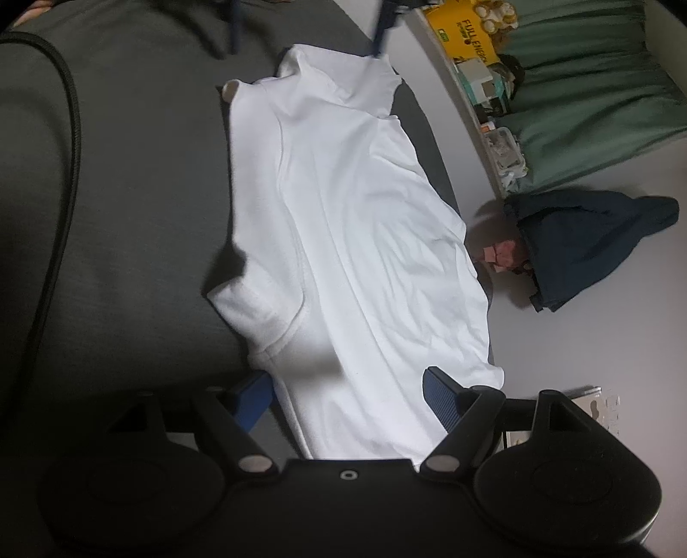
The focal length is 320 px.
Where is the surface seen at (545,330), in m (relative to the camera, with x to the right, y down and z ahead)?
(1.121, 0.166, 1.639)

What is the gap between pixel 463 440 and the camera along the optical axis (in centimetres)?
6.8

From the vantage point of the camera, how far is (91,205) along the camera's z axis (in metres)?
0.082

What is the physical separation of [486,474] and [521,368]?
1.955m

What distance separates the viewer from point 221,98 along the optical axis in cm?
14.4

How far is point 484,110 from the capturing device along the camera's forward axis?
1094 mm

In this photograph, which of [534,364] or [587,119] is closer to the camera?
[587,119]

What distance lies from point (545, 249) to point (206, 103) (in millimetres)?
1570

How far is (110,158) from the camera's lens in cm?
8.8

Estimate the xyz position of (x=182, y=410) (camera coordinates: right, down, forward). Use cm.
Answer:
(-5.2, 3.3, 8.4)

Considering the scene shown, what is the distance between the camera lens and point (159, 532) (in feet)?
0.116

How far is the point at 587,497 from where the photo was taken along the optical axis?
0.132 feet

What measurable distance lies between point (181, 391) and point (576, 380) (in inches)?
78.36

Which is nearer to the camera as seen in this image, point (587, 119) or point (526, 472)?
point (526, 472)

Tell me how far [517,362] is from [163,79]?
6.552 ft

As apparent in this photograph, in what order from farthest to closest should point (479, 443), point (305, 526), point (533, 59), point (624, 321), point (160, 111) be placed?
1. point (624, 321)
2. point (533, 59)
3. point (160, 111)
4. point (479, 443)
5. point (305, 526)

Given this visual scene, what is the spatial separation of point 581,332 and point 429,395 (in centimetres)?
188.3

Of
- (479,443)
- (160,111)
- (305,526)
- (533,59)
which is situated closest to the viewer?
(305,526)

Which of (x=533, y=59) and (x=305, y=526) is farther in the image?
(x=533, y=59)

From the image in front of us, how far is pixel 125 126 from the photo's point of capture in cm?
9.3

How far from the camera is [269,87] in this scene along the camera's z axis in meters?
0.172

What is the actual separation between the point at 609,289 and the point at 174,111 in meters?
2.020

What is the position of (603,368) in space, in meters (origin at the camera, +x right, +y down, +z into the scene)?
(1.431, 0.377, 1.410)
